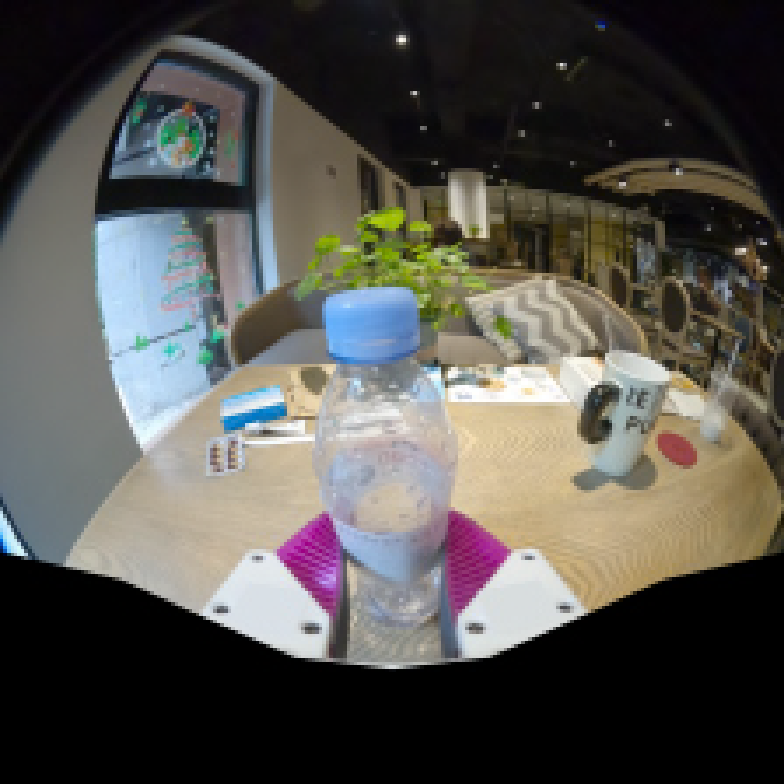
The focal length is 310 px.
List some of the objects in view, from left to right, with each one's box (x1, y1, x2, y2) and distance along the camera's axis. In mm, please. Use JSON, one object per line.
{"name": "pill blister pack", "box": [206, 434, 245, 476], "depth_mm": 359}
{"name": "blue medicine box", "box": [220, 385, 287, 430], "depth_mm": 432}
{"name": "gray sofa", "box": [228, 273, 648, 368], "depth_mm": 1481}
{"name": "chair", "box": [228, 280, 329, 368], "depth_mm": 1509}
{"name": "paper placemat", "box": [444, 364, 570, 402], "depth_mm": 525}
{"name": "striped cushion", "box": [466, 276, 546, 364], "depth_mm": 1326}
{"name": "striped cushion", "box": [472, 280, 598, 364], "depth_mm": 1150}
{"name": "white mug", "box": [578, 350, 668, 476], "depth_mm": 255}
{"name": "chair", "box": [609, 262, 658, 343], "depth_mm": 2246}

